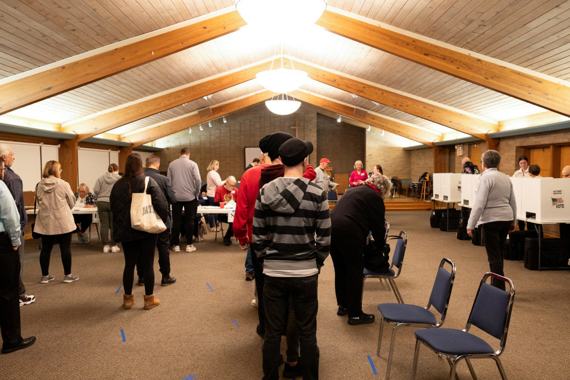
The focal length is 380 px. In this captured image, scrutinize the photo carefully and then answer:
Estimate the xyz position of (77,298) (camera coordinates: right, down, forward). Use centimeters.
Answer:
(-232, 121, 427)

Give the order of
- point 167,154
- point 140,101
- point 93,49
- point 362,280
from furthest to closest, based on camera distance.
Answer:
1. point 167,154
2. point 140,101
3. point 93,49
4. point 362,280

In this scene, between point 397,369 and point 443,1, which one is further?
point 443,1

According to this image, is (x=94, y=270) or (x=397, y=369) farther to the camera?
(x=94, y=270)

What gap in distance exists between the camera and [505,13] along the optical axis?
465cm

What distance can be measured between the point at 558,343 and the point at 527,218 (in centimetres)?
302

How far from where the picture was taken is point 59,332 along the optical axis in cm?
339

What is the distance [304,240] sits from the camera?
6.91ft

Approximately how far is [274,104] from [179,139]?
27.0 ft

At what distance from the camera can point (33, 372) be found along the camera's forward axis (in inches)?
106

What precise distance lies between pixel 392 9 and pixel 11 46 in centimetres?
509

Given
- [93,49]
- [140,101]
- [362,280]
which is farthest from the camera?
[140,101]

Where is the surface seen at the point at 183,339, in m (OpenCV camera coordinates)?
(-0.86, 1.26, 3.23)

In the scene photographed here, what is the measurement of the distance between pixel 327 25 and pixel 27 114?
20.4ft

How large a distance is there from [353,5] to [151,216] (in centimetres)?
429

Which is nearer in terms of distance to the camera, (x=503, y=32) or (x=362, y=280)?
(x=362, y=280)

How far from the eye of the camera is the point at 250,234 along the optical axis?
2935 millimetres

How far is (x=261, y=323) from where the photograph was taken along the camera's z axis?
321 cm

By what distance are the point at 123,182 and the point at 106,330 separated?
4.40ft

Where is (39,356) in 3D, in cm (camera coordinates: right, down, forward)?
(-189, 128, 295)

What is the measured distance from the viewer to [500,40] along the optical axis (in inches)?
211

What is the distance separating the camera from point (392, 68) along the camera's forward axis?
26.2 ft

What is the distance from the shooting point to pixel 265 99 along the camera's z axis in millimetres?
13567
